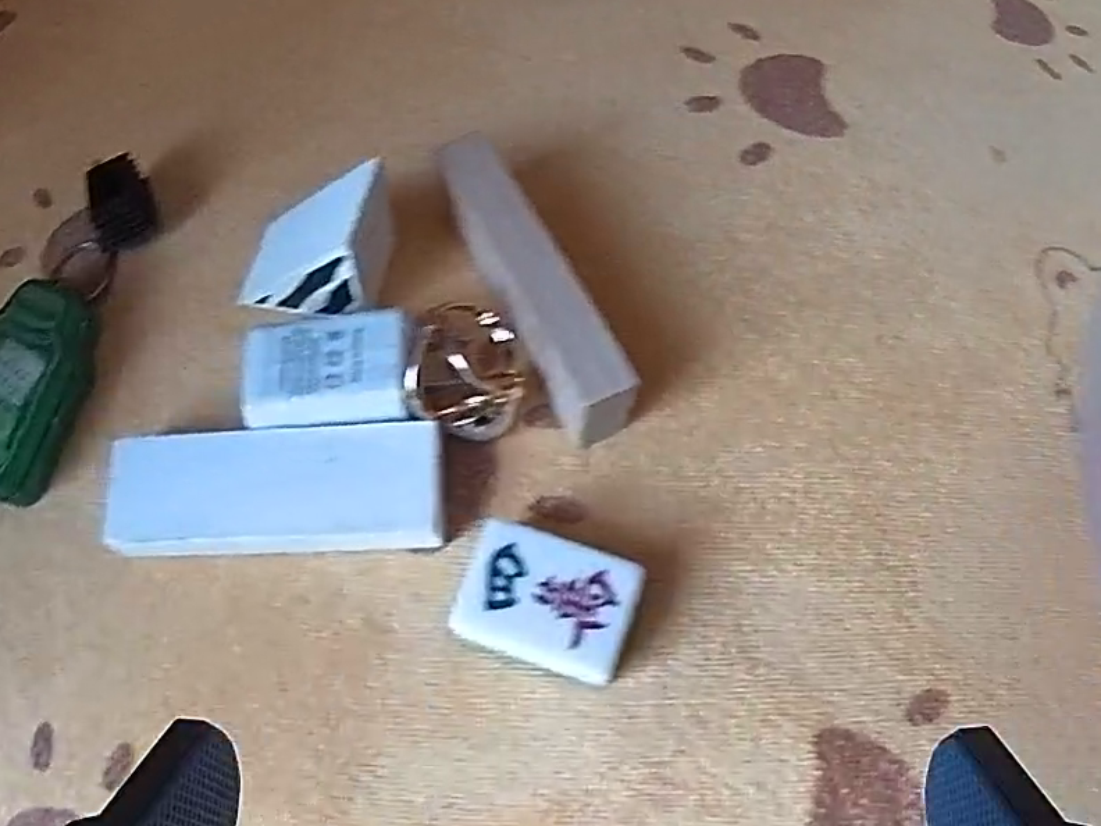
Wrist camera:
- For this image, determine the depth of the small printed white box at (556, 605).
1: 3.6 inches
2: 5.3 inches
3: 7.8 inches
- 3: 7.8 inches
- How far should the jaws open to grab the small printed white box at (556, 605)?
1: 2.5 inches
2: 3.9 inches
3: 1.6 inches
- 3: 1.6 inches
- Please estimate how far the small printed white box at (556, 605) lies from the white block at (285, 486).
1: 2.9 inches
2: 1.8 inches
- 1: 2.9 inches
